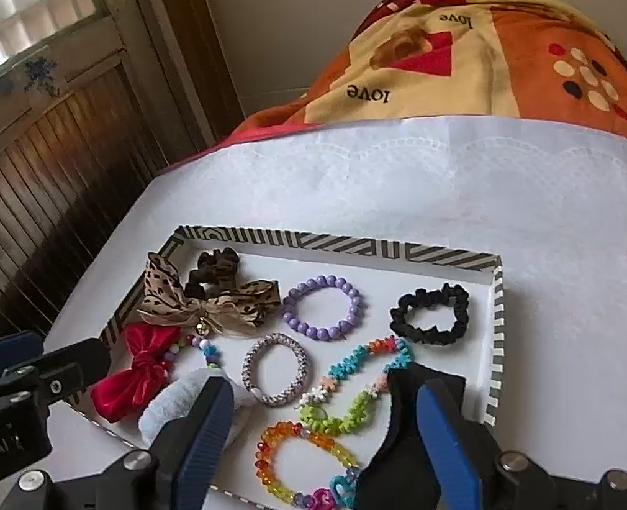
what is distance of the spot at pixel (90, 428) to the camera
27.9 centimeters
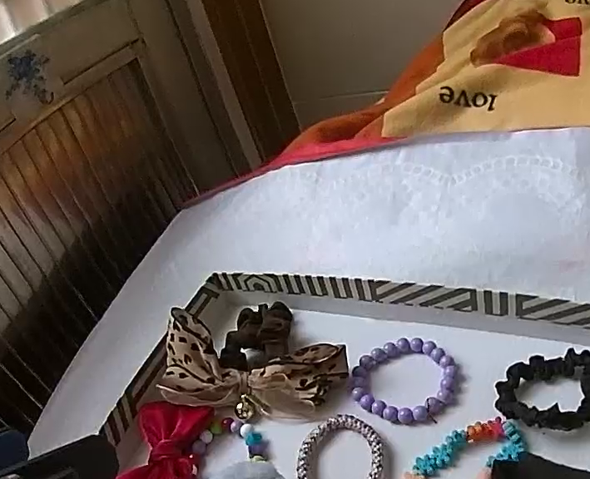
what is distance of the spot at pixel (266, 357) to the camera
35.3 centimeters
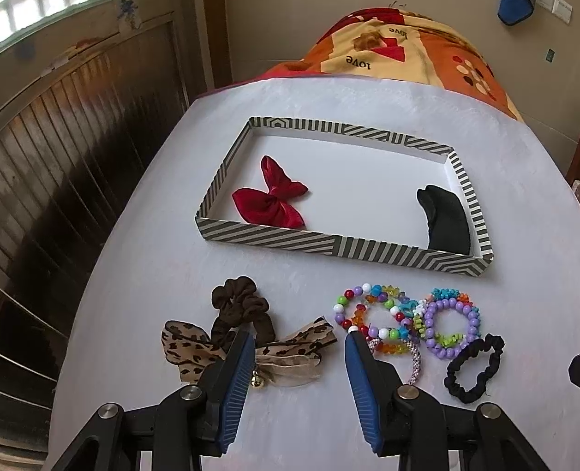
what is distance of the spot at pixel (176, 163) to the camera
40.6 centimeters
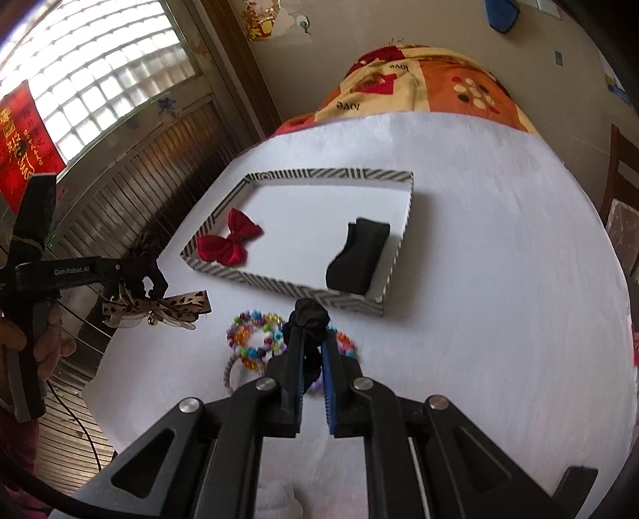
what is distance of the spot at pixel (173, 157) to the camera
54.3 centimeters
